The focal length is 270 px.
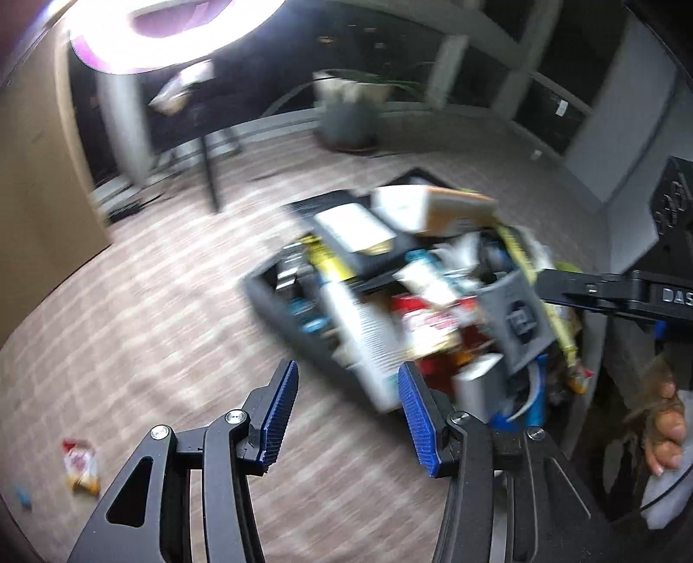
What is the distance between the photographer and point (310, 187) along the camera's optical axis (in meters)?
0.368

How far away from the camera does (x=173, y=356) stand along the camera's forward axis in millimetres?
208

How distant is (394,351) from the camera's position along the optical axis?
0.183 m

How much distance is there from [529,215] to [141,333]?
0.700 metres

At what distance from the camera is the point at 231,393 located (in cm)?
20.3

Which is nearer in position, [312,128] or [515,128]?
[312,128]

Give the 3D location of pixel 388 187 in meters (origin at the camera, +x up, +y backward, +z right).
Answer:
(0.107, -0.258, 0.042)

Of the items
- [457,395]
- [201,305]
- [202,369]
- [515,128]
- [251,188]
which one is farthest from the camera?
[515,128]

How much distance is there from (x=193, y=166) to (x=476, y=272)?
1.492 ft

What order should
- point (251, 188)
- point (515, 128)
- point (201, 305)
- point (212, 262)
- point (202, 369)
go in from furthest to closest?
1. point (515, 128)
2. point (251, 188)
3. point (212, 262)
4. point (201, 305)
5. point (202, 369)

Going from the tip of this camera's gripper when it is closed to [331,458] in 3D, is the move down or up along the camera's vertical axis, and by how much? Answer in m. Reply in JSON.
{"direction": "down", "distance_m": 0.101}

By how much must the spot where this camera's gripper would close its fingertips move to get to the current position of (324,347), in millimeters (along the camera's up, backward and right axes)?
(-7, -64, -17)

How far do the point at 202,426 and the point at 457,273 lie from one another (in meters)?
0.252

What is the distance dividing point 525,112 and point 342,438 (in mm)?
1693

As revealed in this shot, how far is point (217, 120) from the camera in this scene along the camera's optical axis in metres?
0.382

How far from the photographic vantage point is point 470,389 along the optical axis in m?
0.166

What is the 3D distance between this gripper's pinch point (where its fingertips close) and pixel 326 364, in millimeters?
67

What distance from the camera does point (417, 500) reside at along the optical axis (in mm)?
174

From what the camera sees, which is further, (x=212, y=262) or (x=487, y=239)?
(x=212, y=262)

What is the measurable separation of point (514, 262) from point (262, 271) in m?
0.243

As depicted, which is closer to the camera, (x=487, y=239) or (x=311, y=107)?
(x=487, y=239)

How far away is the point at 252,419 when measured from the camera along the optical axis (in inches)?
2.92

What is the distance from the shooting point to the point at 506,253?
0.226m

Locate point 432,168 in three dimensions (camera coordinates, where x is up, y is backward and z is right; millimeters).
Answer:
(247, -475, 169)

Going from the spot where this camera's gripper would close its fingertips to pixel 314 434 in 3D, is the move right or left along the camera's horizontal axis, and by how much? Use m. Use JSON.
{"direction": "left", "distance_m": 0.027}

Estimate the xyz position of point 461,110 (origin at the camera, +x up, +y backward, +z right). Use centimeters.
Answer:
(75.3, -84.5, 47.4)

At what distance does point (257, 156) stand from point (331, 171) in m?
0.137
